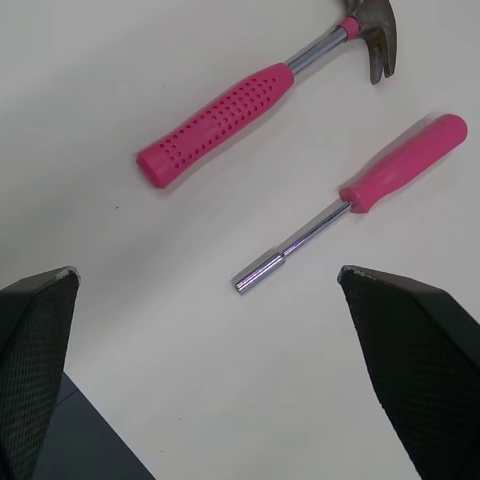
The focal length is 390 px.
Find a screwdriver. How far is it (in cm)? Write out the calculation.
Pixel: (408, 160)
Opposite edges: (234, 285), (463, 121)
Span in pixels = sqrt((463 - 234)**2 + (285 - 121)**2) = 282 px
True span ~ 17.1 cm
Depth = focal length * true span / span in pixels = 390 * 17.1 / 282 = 23.6 cm
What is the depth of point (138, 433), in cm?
22.8
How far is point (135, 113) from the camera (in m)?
0.220
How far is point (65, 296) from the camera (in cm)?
9.4
